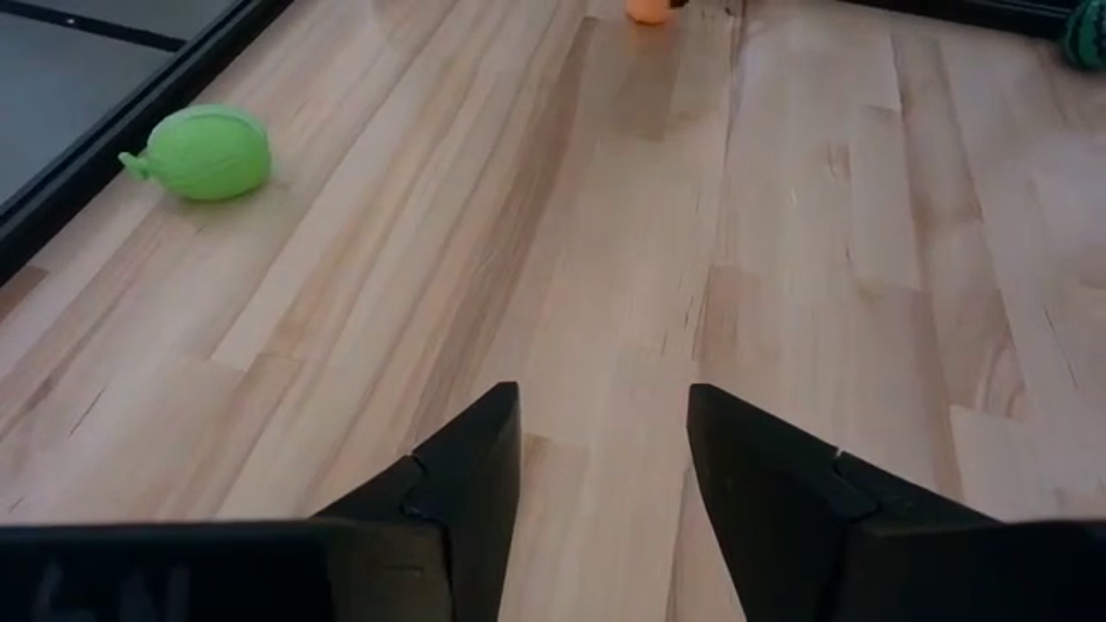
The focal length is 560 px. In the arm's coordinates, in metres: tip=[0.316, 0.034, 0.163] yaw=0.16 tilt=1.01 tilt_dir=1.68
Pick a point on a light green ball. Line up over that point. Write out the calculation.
Light green ball: at (204, 156)
Going straight down, the gripper lands at: (552, 598)
Offset right in the image ~ -0.213 m
Offset up in the image ~ 0.226 m
Image right, in the arm's axes = (cos(yaw), sin(yaw)) = (cos(0.16), sin(0.16)) = (0.987, 0.159)
Image up, in the arm's axes = (-sin(yaw), cos(yaw)) = (-0.159, 0.987)
Move = offset right * image right + offset up * image up = -0.213 * (0.987, 0.159) + 0.226 * (-0.159, 0.987) = (-0.246, 0.189) m
Goal = tip + move = (0.316, 0.034) + (-0.246, 0.189) = (0.070, 0.223) m
Length of the move = sqrt((-0.246)**2 + 0.189**2) = 0.310 m
Lined up to begin with (within 0.02 m)? 0.310 >= 0.02, so no
